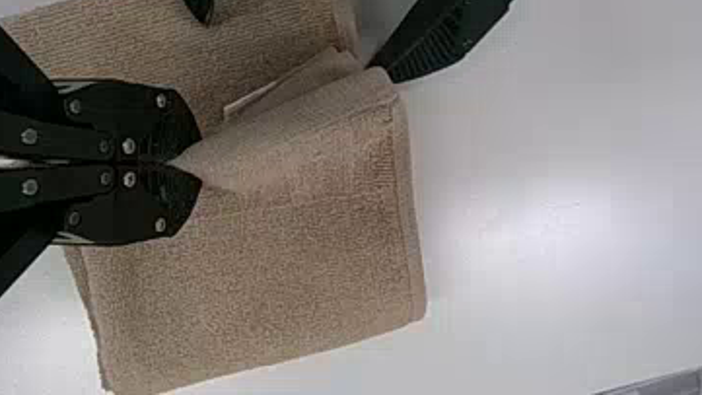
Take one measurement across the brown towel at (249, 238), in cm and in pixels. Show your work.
Real size ≈ 20.1 cm
Edges: (189, 14), (283, 360)
Size in pixels = √((283 − 189)² + (360 − 14)²) = 359 px
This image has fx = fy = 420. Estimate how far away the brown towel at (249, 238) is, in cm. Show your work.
Depth = focal length × real size / size in pixels = 420 × 20.1 / 359 = 23.5 cm
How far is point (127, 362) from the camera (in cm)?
22.9
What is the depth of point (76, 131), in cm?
13.3
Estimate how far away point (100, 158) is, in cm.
14.6
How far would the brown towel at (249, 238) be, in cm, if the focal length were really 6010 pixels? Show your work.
Depth = focal length × real size / size in pixels = 6010 × 20.1 / 359 = 336.5 cm
